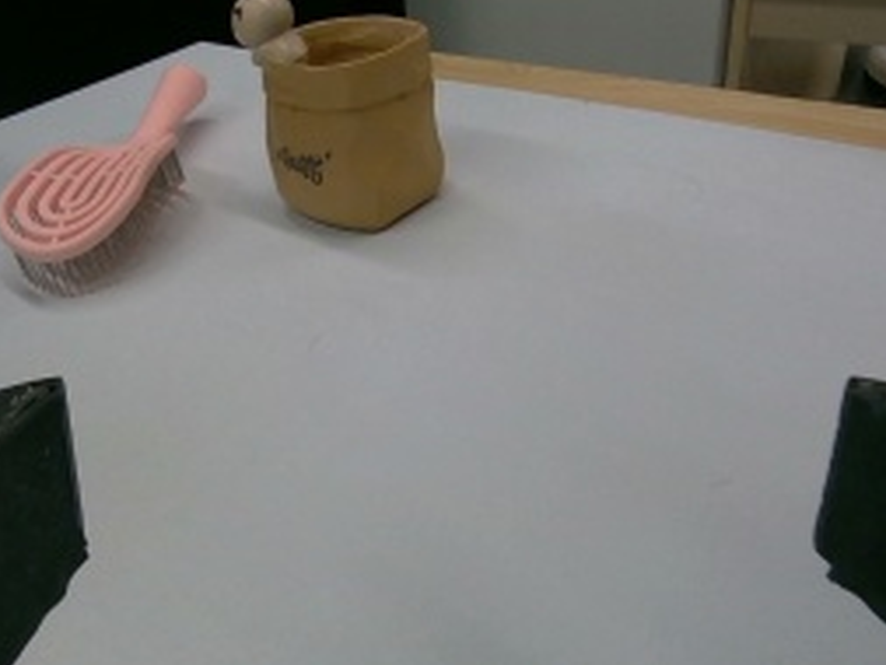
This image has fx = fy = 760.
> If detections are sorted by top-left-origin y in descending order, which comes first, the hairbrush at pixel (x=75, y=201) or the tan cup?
the hairbrush
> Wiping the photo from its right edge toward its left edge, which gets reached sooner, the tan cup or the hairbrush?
the tan cup
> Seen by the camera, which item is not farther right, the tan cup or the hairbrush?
the hairbrush
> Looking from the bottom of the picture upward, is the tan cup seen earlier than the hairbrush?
no
